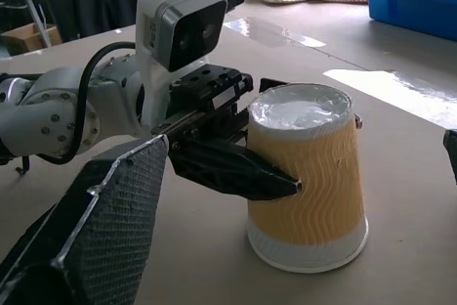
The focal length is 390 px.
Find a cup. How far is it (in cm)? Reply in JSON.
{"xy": [307, 176], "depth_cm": 19.0}
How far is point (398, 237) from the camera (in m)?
0.221
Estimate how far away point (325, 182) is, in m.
0.191
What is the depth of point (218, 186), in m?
0.204
